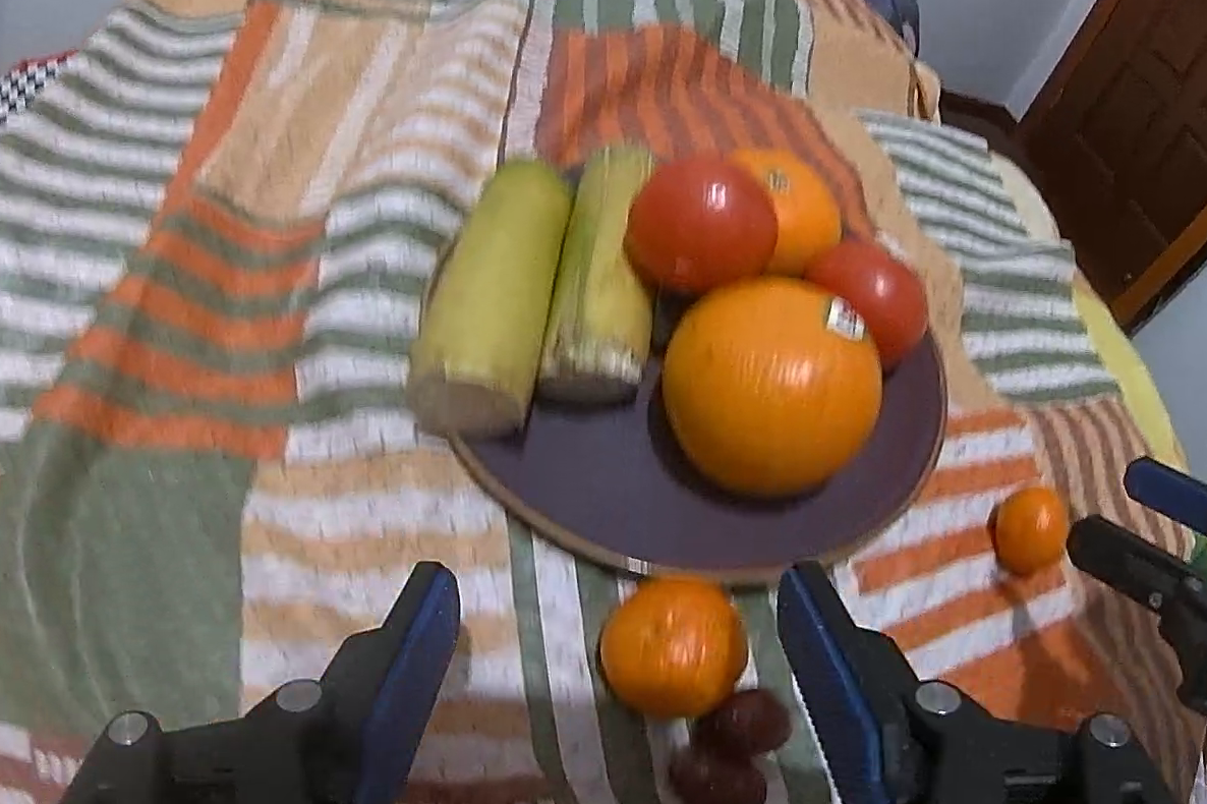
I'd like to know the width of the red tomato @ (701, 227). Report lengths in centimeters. About 4.8 cm.
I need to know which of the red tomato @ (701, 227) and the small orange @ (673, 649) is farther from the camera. The red tomato.
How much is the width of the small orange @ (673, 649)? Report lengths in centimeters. About 3.7 cm.
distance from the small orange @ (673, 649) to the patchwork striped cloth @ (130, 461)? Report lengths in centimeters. About 17.7 cm.
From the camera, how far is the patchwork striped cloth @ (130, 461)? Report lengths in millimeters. About 157 mm.
